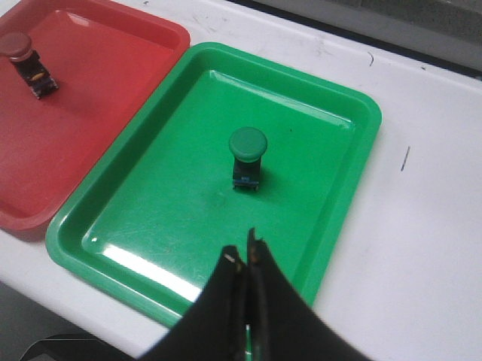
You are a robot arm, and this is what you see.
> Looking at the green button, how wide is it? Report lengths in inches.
1.4 inches
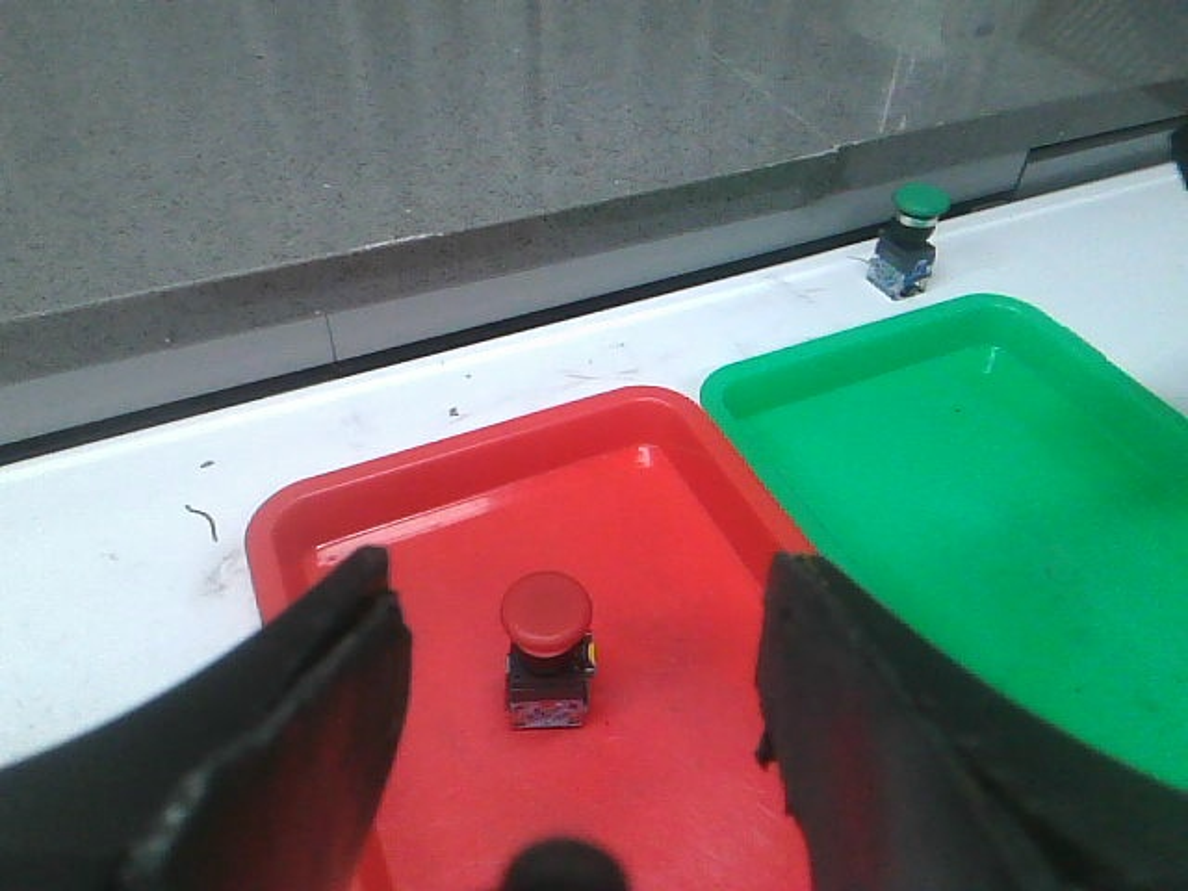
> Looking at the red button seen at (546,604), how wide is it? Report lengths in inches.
1.4 inches
